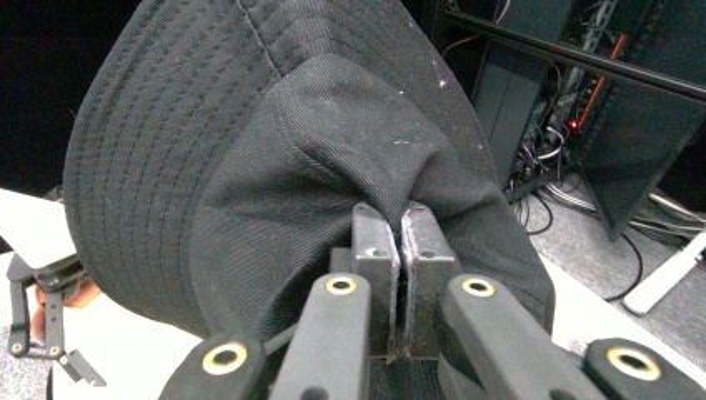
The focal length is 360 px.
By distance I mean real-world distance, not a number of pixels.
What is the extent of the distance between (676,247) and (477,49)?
3.864 ft

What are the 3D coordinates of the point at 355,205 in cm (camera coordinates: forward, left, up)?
(9.8, -0.1, -0.2)

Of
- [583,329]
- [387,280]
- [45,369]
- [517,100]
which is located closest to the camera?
[387,280]

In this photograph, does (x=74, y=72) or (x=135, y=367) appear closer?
(x=135, y=367)

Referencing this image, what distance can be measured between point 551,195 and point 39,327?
6.253 feet

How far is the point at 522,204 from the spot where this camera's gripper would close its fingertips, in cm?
175.7

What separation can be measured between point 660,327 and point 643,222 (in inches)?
22.05

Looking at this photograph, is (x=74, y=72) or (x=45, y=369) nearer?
(x=45, y=369)

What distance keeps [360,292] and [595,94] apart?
193.5 centimetres

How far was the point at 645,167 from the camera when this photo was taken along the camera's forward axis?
1.24 m

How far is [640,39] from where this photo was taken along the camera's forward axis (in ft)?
4.71

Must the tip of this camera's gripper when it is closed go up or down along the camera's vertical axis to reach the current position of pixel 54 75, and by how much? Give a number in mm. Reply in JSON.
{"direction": "up", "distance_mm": 331}

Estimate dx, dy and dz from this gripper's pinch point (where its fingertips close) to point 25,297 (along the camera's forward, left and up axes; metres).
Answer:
(0.168, 0.263, -0.070)

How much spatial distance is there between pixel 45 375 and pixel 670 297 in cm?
177.0

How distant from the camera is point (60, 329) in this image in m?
0.28

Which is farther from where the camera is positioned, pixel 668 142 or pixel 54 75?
pixel 668 142

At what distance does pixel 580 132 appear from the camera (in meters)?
1.71

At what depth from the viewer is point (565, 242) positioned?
1505mm

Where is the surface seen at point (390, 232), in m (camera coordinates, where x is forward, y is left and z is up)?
(0.088, -0.009, -0.008)

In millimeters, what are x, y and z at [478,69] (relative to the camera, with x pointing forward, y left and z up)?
(1397, -489, 506)

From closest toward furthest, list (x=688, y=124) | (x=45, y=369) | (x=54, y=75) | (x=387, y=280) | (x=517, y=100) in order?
1. (x=387, y=280)
2. (x=45, y=369)
3. (x=54, y=75)
4. (x=688, y=124)
5. (x=517, y=100)

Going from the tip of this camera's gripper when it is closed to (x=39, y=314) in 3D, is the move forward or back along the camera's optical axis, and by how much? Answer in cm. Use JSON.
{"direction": "forward", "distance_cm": 17.0}

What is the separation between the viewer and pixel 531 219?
5.271 ft

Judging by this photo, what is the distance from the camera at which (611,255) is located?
1.45m

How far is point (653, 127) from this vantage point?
4.074ft

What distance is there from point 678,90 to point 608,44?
85.6cm

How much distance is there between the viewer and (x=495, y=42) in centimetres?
130.1
